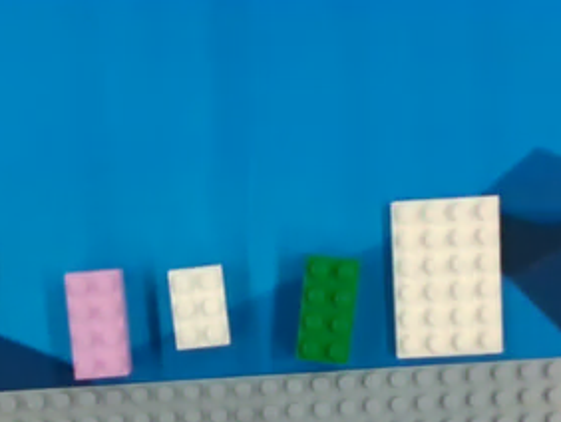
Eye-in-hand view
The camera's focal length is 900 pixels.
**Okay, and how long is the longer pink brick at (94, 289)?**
approx. 3.2 cm

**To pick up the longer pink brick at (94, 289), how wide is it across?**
approx. 1.7 cm

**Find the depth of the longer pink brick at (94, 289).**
approx. 26.8 cm

